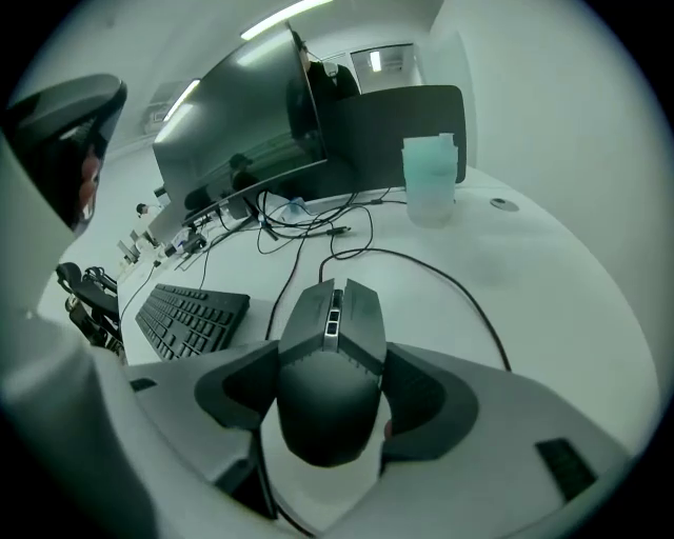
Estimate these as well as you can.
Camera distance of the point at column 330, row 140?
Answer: 13.2 in
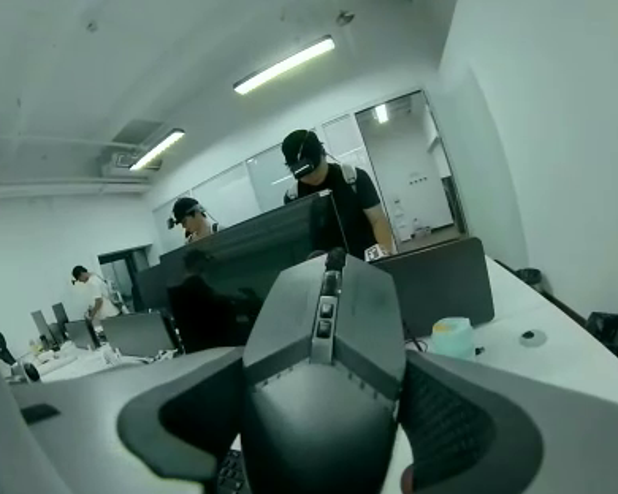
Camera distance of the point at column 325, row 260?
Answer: 4.3 in
